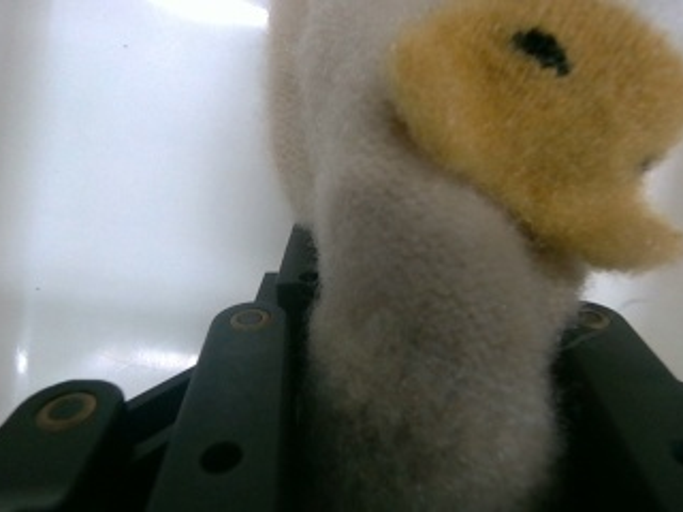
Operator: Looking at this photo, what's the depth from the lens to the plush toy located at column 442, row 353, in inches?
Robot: I'd estimate 2.3 inches.
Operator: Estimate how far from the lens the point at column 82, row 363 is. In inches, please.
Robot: The point at column 82, row 363 sits about 5.1 inches away.
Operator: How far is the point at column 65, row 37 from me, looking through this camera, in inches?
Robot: I'd say 4.8 inches.
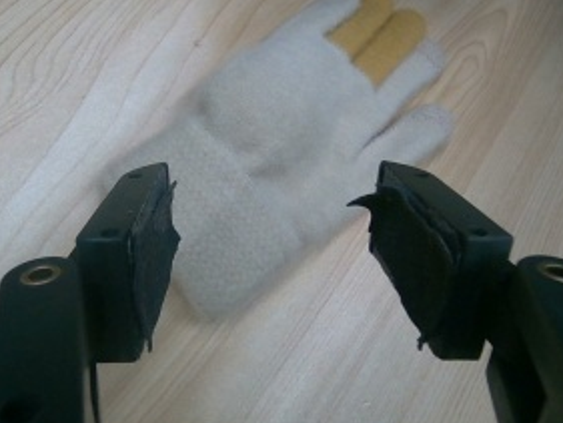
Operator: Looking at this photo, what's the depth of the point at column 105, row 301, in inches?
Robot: I'd estimate 3.0 inches.
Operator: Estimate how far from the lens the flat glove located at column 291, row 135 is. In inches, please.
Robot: The flat glove located at column 291, row 135 sits about 7.7 inches away.
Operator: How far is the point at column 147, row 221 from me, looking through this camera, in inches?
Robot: I'd say 3.3 inches.
